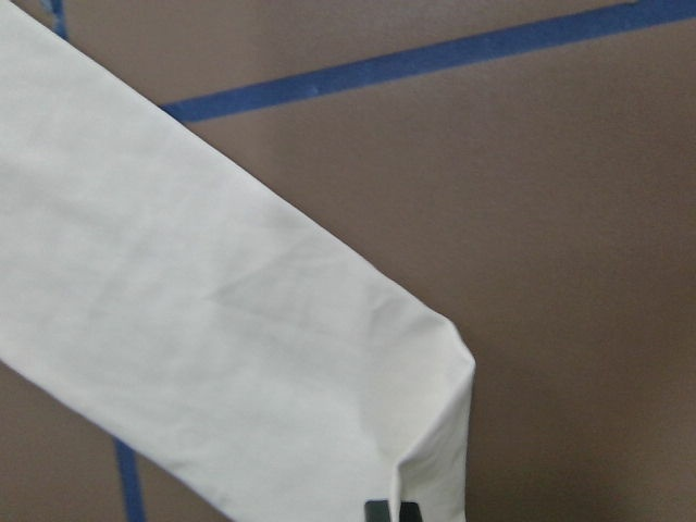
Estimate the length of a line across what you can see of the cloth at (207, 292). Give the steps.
True span ≈ 12.8 cm
Endpoints: (108, 431), (276, 197)
Span in the image = √((276 − 108)² + (431 − 197)²) = 288 px
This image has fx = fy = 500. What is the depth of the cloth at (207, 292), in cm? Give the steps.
Depth = focal length × true span / span in the image = 500 × 12.8 / 288 = 22.2 cm
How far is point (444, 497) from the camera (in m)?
0.188
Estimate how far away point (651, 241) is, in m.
0.179
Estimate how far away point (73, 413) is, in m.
0.229
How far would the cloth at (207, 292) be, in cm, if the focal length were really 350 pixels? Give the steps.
Depth = focal length × true span / span in the image = 350 × 12.8 / 288 = 15.6 cm
